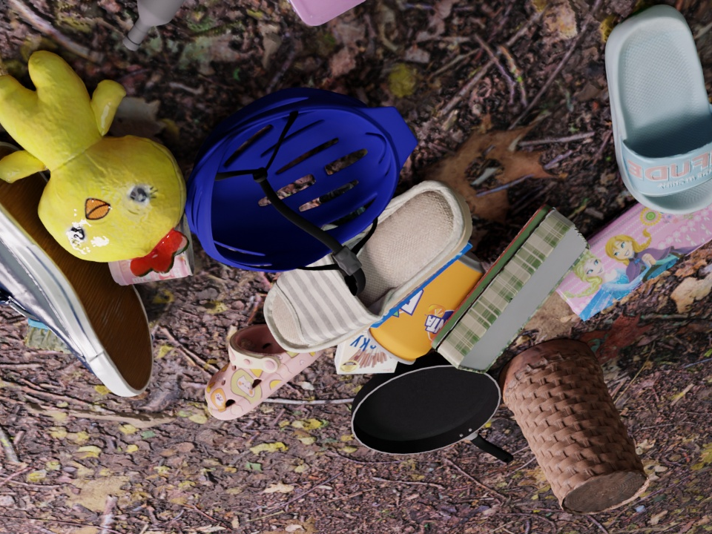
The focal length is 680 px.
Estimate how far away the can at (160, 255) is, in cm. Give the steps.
Edge pixels: (114, 281), (190, 233)
Real size across the line of sight ≈ 9.1 cm
Apparent size = √((190 - 114)² + (281 - 233)²) = 90 px
Depth = focal length · real size / apparent size = 680 · 9.1 / 90 = 68.8 cm
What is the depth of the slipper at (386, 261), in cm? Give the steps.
Edge pixels: (272, 336), (467, 206)
Real size across the line of sight ≈ 24.6 cm
Apparent size = √((467 - 272)² + (336 - 206)²) = 234 px
Depth = focal length · real size / apparent size = 680 · 24.6 / 234 = 71.5 cm
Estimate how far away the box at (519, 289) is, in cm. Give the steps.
Edge pixels: (570, 220), (452, 365)
Real size across the line of sight ≈ 21.3 cm
Apparent size = √((570 - 452)² + (365 - 220)²) = 187 px
Depth = focal length · real size / apparent size = 680 · 21.3 / 187 = 77.5 cm
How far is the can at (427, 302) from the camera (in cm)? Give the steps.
Edge pixels: (384, 349), (484, 269)
Real size across the line of sight ≈ 14.7 cm
Apparent size = √((484 - 384)² + (349 - 269)²) = 128 px
Depth = focal length · real size / apparent size = 680 · 14.7 / 128 = 78.1 cm
